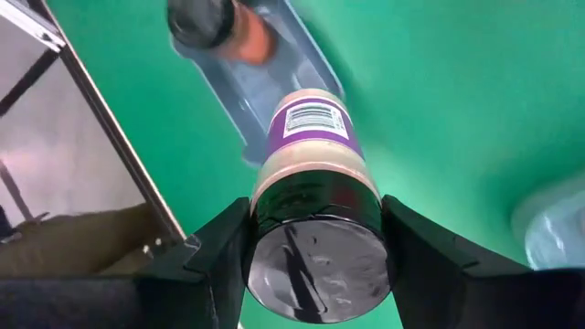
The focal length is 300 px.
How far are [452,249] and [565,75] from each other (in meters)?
0.251

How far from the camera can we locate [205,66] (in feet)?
0.939

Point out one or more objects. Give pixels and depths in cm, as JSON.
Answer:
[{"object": "dark lid", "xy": [314, 260], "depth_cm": 8.5}]

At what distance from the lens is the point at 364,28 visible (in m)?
0.263

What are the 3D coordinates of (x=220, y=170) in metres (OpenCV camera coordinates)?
(-0.078, 0.008, 0.335)

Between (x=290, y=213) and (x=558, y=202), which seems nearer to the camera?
(x=290, y=213)

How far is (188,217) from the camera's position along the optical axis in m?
0.360

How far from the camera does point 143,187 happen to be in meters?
0.373

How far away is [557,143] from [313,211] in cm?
26.0

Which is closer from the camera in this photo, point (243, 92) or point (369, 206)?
point (369, 206)

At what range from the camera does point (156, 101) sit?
1.129 feet

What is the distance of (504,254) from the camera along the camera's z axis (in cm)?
26.2

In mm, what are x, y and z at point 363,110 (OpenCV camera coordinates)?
(67, -49, 276)

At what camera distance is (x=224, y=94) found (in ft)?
0.939

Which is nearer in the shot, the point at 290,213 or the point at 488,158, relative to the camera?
the point at 290,213

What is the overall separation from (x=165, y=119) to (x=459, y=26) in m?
0.307

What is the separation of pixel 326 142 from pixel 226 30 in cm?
14.0

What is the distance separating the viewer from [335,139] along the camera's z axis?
11.2 cm
